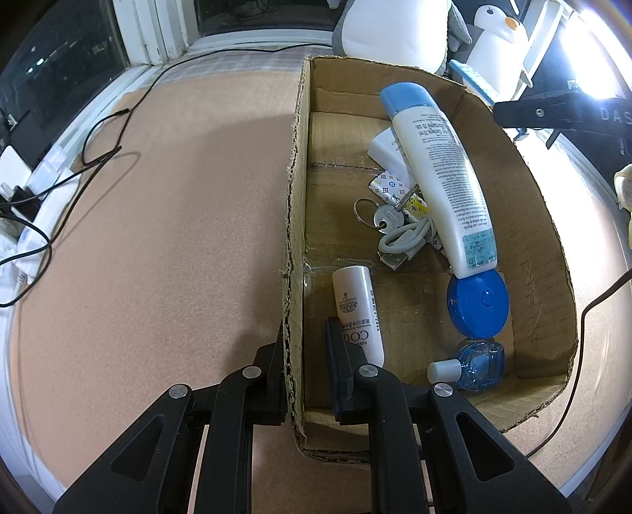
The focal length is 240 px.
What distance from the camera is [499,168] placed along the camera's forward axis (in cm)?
14.8

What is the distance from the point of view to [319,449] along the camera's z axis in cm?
6.2

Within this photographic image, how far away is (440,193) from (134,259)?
0.208 meters

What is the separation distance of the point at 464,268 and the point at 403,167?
0.250 ft

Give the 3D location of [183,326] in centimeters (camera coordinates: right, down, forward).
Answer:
(-7.9, 3.8, 13.1)

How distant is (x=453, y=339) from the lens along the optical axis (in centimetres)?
12.9

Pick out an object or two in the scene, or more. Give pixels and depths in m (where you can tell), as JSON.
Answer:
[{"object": "lotion bottle", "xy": [446, 178], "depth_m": 0.122}, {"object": "cardboard box", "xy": [545, 222]}, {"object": "white tube", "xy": [358, 312], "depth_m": 0.112}]

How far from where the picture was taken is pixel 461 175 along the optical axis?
121 millimetres

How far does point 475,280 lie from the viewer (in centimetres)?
12.7

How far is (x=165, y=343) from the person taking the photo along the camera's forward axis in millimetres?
126

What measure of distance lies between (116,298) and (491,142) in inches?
12.81

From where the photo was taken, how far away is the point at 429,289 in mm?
141

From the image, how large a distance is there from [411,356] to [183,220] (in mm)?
175

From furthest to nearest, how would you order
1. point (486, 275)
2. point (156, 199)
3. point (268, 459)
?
point (156, 199) → point (486, 275) → point (268, 459)

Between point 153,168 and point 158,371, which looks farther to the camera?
point 153,168

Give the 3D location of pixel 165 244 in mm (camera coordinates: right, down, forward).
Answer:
(-103, -14, 150)

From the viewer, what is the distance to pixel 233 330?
0.133 m

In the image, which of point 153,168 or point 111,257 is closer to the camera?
point 111,257
